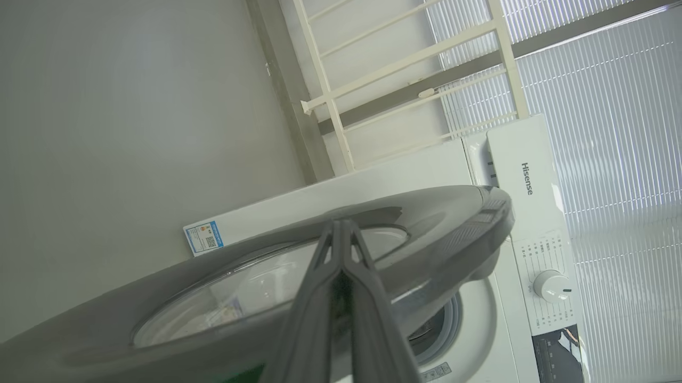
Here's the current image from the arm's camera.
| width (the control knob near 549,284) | 6.3 cm. |
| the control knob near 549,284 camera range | 44.8 cm. |
